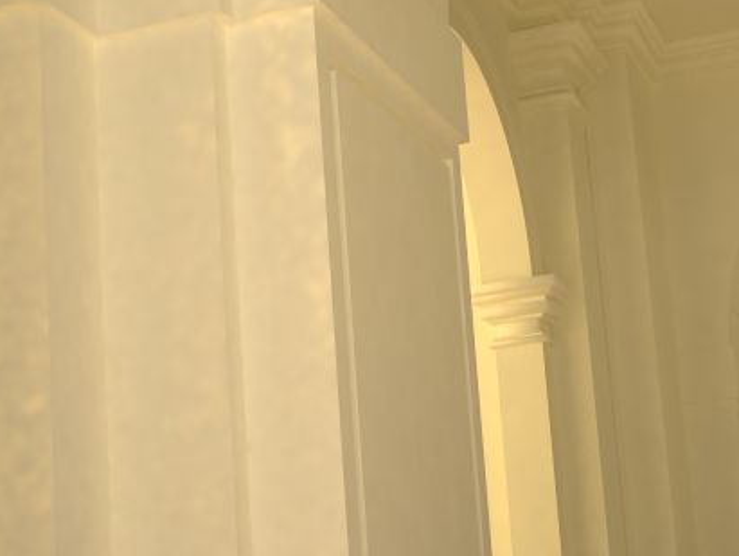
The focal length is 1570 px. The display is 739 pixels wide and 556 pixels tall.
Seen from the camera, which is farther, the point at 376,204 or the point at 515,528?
the point at 515,528

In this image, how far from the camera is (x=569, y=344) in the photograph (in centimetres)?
1134

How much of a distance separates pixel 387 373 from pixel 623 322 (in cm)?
729

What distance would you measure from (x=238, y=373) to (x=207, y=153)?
2.19 ft

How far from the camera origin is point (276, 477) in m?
4.58

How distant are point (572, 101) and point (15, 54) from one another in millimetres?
7484

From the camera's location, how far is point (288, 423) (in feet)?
15.1

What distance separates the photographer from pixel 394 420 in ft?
16.3

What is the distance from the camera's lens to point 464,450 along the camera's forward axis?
561cm

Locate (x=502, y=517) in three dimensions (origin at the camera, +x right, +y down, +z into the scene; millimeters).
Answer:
(960, 1731, 11249)

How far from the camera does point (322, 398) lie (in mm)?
4578

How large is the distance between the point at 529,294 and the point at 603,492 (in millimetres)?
1496

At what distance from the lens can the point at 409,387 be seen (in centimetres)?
515

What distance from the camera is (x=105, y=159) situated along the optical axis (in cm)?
491

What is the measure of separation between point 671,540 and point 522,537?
1.40 m

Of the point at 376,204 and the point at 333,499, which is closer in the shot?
the point at 333,499

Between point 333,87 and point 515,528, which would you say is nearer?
point 333,87

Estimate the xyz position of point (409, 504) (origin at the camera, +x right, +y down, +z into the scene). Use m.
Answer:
(0.13, 0.72, 4.98)

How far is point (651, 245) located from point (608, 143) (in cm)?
87

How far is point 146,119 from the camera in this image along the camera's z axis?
16.0 ft

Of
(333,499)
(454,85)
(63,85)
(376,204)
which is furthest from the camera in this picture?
(454,85)

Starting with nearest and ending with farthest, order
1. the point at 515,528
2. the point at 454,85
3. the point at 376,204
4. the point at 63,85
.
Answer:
the point at 63,85
the point at 376,204
the point at 454,85
the point at 515,528

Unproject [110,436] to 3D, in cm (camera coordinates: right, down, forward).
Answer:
(-77, 47, 470)
